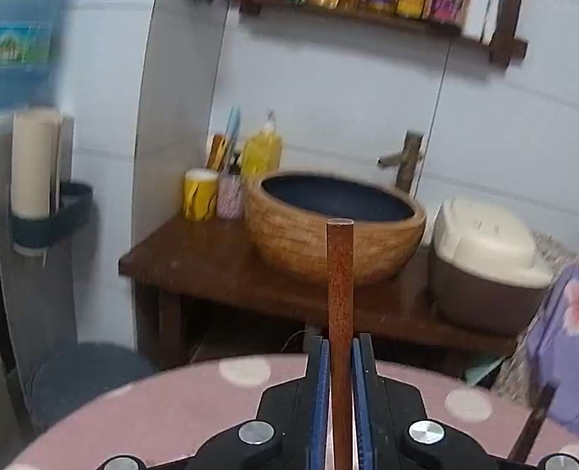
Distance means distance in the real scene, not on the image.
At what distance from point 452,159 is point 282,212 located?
0.563m

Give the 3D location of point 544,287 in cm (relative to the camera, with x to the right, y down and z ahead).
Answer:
(44.8, 9.3, 67.8)

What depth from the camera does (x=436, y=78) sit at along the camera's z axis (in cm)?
102.8

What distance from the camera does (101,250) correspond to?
89.6cm

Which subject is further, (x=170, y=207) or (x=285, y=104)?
(x=285, y=104)

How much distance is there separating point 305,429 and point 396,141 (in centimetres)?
110.0

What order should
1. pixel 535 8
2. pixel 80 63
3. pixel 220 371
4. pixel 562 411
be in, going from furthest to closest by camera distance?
pixel 535 8
pixel 80 63
pixel 562 411
pixel 220 371

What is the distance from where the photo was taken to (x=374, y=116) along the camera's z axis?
3.577ft

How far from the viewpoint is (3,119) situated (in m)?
0.633

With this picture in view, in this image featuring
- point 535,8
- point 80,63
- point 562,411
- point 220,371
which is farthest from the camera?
point 535,8

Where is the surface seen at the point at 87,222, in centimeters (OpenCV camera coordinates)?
(-39.9, -2.5, 79.8)

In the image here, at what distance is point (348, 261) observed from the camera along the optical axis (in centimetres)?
10.1

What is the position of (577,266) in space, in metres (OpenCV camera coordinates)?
(0.612, 0.068, 0.791)

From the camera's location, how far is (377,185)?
3.400ft

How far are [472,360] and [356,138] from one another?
24.64 inches

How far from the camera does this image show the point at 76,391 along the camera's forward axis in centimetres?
78.7

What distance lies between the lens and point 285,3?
0.959 meters

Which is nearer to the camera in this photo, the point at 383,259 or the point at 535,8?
the point at 383,259

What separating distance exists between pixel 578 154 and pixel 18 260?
1.375m

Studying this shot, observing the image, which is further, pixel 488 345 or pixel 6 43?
pixel 488 345

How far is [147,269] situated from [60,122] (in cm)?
32.1

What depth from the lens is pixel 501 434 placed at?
1.602ft

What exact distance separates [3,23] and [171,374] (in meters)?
0.631
